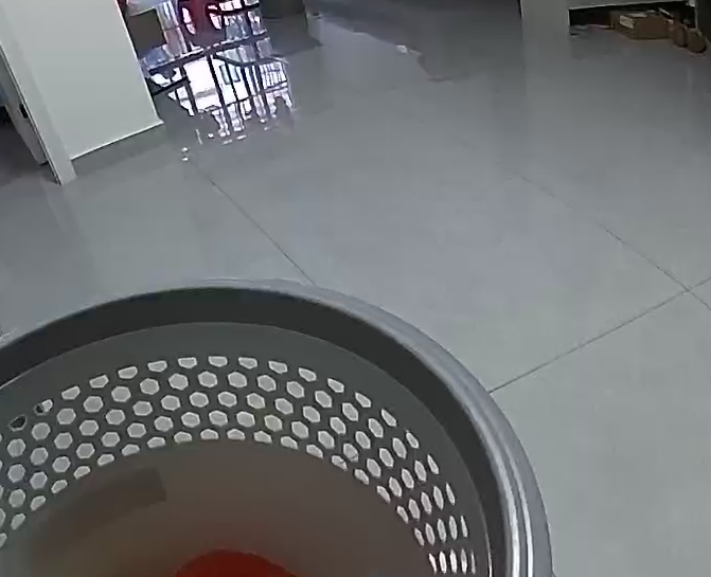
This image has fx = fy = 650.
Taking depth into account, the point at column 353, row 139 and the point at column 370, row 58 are 0.94 metres apart.
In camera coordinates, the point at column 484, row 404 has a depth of 0.21 metres.
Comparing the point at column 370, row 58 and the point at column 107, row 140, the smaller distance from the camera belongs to the point at column 107, row 140.
